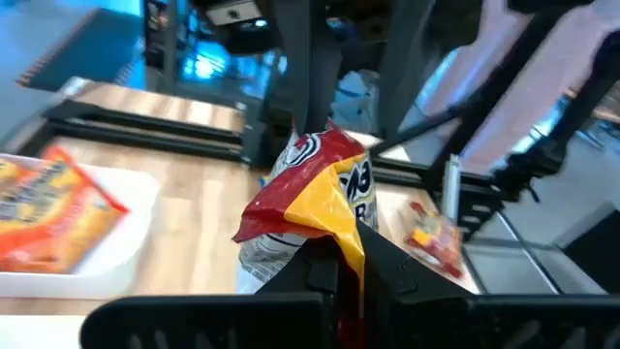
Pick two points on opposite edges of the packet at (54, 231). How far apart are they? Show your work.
Actual size ≈ 9.6 cm
Endpoints: (12, 190), (81, 257)
Apparent size = √((81 − 12)² + (257 − 190)²) = 96 px
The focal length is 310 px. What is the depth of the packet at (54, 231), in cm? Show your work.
Depth = focal length × actual size / apparent size = 310 × 9.6 / 96 = 31.0 cm
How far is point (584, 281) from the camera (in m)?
2.121
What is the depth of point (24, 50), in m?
1.868
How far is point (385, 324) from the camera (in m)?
0.063
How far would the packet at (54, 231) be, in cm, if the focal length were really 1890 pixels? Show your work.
Depth = focal length × actual size / apparent size = 1890 × 9.6 / 96 = 189.0 cm
